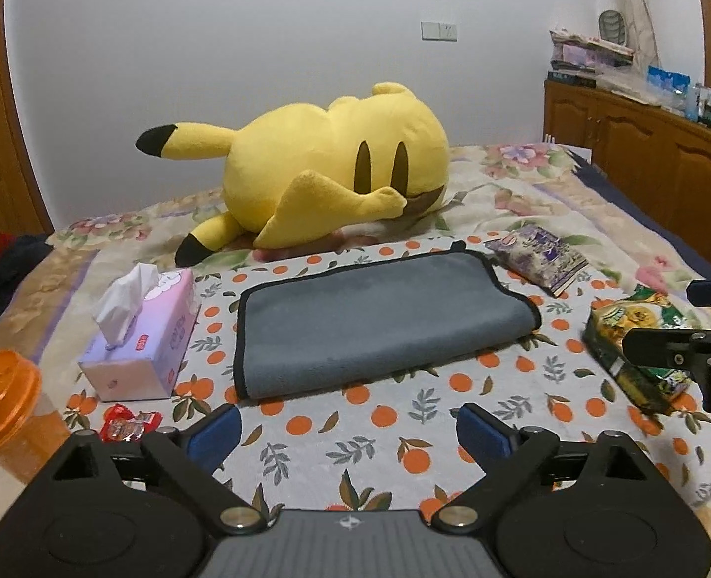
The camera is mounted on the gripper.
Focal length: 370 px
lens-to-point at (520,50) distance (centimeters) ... 142.6
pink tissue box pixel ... (145,336)
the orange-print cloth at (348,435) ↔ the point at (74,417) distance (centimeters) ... 28.7
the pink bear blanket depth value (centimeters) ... pink bear blanket not visible
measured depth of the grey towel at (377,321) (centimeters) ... 36.9
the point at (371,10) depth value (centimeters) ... 125.8
